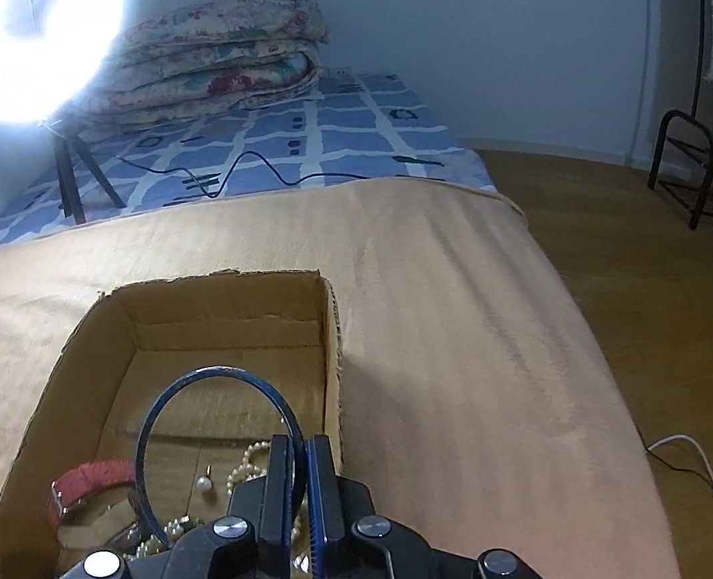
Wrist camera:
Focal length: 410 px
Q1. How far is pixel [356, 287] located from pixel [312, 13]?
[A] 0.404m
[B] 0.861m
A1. B

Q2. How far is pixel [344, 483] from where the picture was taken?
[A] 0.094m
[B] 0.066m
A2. A

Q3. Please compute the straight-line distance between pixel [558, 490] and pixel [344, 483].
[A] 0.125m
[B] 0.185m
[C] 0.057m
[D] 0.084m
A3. B

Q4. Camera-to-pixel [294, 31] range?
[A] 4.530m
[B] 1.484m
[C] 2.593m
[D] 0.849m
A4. D

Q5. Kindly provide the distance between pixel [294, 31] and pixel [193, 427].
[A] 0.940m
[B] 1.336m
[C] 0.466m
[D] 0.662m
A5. A

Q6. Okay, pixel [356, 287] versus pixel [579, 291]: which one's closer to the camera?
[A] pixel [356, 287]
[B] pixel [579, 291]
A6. A

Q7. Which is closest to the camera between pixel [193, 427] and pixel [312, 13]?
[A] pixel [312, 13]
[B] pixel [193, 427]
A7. B

